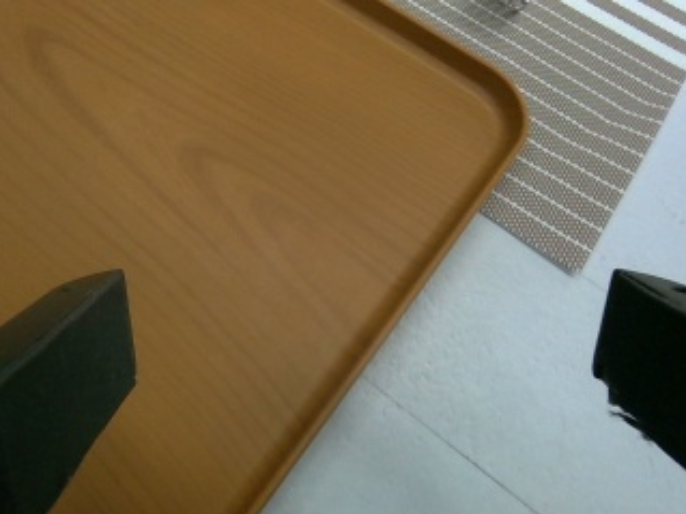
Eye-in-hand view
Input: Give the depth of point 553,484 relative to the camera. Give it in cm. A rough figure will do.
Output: Depth: 17 centimeters.
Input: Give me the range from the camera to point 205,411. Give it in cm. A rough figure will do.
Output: 16 centimeters or so.
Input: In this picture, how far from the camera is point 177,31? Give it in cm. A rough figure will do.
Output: Its depth is about 22 centimeters.
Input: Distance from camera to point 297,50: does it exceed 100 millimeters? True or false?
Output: true
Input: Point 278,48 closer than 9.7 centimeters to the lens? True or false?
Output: false
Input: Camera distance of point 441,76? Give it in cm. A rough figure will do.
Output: I'd estimate 23 centimeters.
